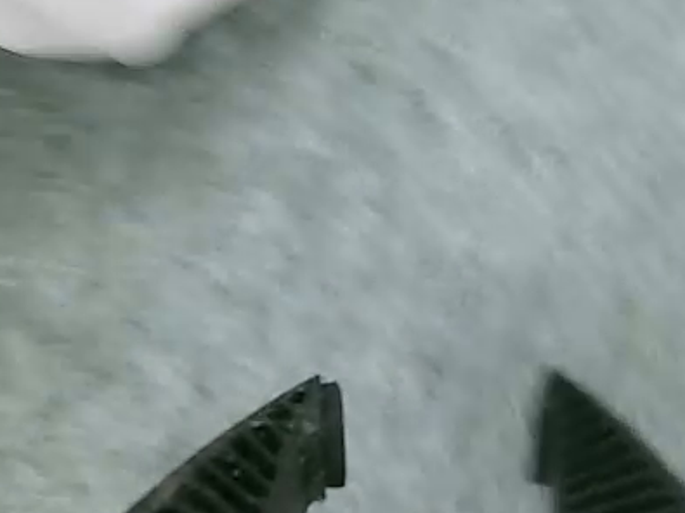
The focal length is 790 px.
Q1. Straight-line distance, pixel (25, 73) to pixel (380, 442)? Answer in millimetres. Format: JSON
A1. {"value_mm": 148}

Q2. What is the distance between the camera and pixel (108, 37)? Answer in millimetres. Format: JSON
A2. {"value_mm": 228}

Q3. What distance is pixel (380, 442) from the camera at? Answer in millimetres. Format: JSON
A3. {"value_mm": 249}

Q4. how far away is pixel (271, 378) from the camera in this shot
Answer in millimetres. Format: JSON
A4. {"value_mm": 239}

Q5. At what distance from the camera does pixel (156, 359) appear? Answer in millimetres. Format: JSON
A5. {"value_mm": 230}

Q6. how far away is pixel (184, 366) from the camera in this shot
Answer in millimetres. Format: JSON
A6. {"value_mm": 232}

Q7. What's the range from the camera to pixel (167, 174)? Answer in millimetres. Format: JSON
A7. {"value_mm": 232}

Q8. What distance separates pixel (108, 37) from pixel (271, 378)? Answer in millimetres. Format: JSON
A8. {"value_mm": 108}

